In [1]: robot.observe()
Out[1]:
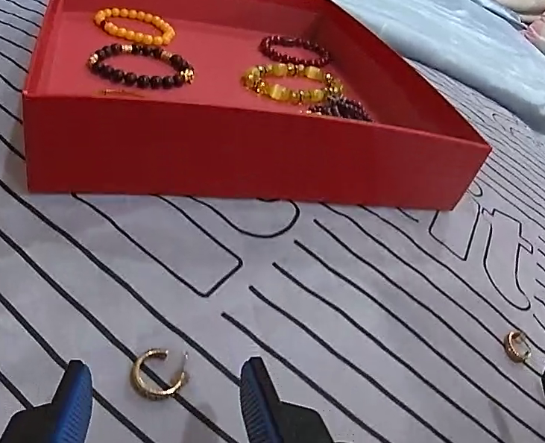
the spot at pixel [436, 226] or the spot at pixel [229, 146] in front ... The spot at pixel [229, 146].
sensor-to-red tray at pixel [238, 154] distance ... 194 mm.
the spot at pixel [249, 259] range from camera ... 192 mm.
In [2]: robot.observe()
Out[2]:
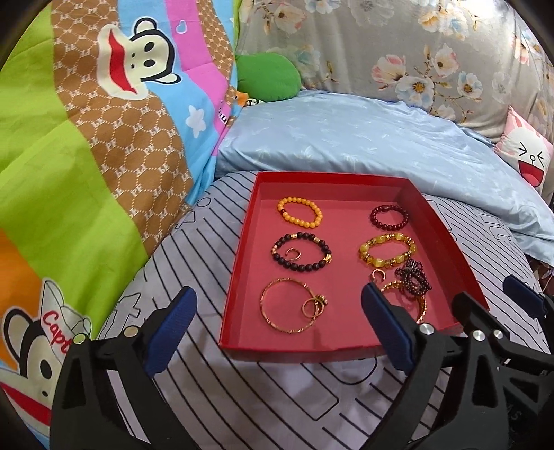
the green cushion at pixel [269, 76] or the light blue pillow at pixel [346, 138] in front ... The light blue pillow.
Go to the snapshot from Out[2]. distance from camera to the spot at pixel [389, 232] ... 269 mm.
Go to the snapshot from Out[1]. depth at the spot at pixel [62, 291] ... 150 mm.
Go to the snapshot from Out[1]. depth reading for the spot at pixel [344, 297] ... 196 mm.
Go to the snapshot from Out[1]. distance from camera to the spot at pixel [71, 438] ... 85 mm.
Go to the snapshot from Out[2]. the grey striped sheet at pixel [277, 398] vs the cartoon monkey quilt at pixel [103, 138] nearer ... The grey striped sheet.
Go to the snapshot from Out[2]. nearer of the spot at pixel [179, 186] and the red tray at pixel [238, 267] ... The red tray at pixel [238, 267].
